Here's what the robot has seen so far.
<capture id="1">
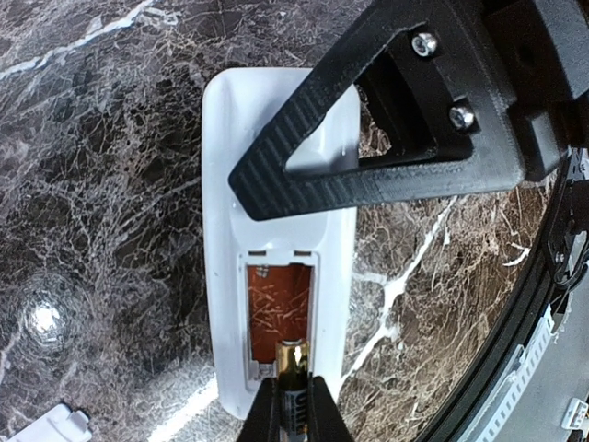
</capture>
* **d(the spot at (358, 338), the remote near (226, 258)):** 0.110m
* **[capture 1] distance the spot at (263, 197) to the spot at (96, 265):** 0.093m
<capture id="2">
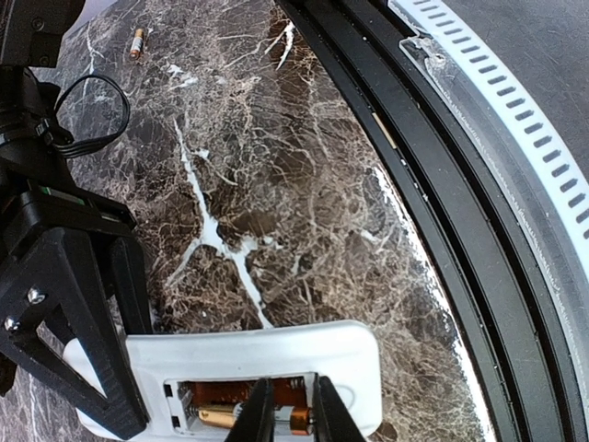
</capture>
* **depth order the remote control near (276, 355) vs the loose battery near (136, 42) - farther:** the loose battery
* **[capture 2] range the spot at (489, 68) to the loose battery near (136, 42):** 0.323m
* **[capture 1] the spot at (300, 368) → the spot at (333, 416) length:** 0.022m
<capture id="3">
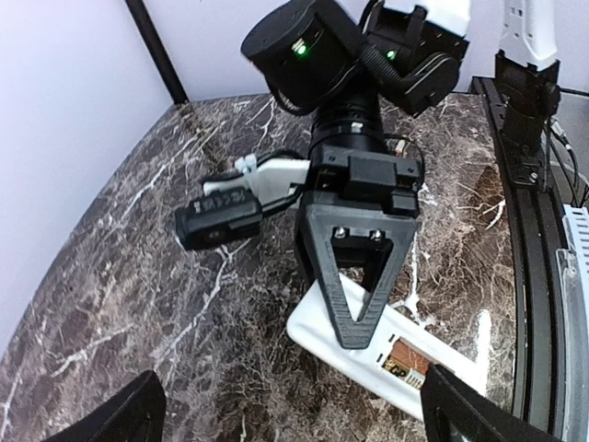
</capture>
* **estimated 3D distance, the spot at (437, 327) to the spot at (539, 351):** 0.112m
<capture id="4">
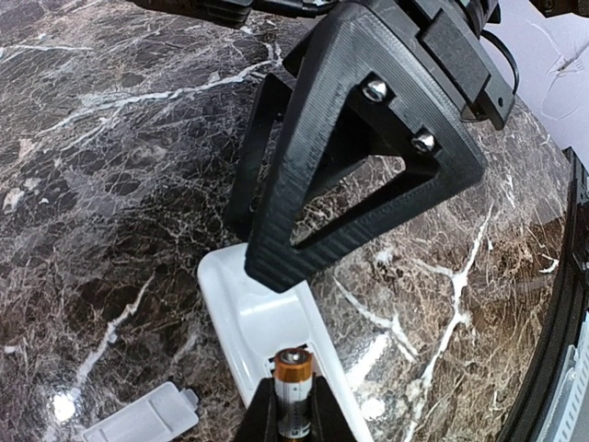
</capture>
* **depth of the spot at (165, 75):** 0.195m
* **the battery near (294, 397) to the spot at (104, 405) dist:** 0.101m
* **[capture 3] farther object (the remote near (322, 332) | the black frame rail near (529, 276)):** the black frame rail
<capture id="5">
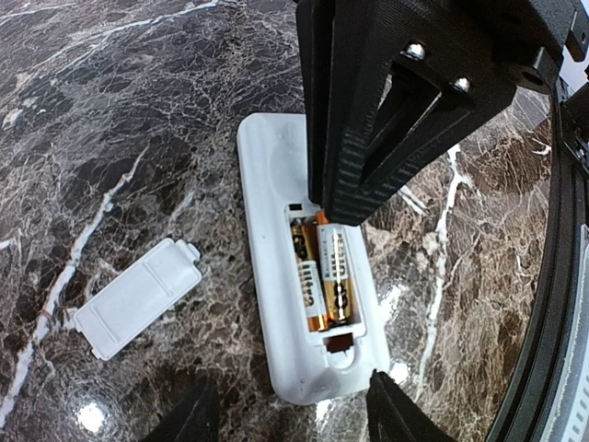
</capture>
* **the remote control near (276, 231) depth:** 0.123m
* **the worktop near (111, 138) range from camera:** 0.143m
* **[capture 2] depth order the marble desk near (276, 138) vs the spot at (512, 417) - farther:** the marble desk near (276, 138)
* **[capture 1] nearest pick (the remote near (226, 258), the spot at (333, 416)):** the spot at (333, 416)
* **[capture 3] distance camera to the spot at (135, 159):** 0.610m
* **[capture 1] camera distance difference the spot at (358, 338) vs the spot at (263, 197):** 0.086m
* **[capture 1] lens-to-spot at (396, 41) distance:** 0.072m
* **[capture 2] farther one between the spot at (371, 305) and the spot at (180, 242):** the spot at (180, 242)
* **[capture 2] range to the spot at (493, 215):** 0.155m
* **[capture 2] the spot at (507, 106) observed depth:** 0.165m
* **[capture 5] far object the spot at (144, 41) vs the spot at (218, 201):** the spot at (144, 41)
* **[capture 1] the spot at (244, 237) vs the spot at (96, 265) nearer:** the spot at (244, 237)
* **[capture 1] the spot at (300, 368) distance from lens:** 0.088m
